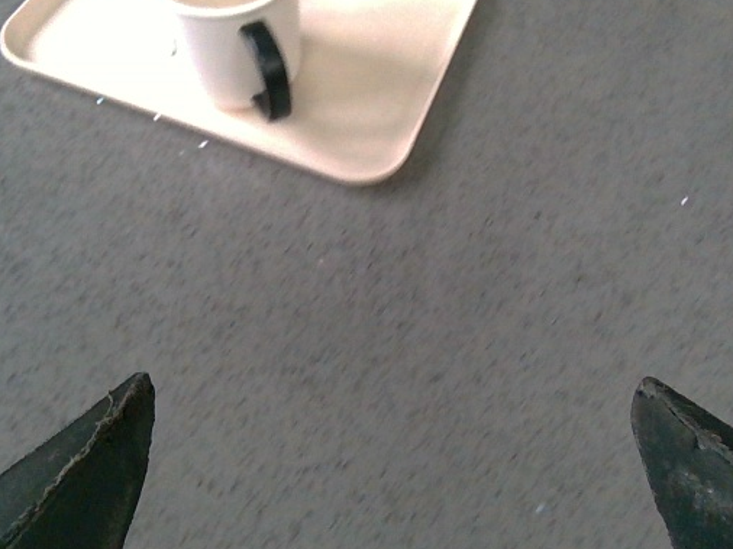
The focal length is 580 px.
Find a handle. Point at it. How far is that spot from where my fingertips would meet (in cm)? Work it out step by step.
Where the fingertips would meet: pixel (392, 392), depth ≈ 10.0 cm
Handle: pixel (274, 100), depth ≈ 33.9 cm
Forward = object depth − fingertip depth = 33.9 − 10.0 = 23.9 cm
Right of the fingertips ≈ -5.0 cm
Down from the fingertips ≈ -11.8 cm
Straight-line distance = √(forward² + right² + down²) = √(23.9² + (-5.0)² + (-11.8)²) = 27.1 cm
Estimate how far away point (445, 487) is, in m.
0.29
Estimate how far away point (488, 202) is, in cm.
36.4
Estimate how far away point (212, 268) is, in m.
0.34
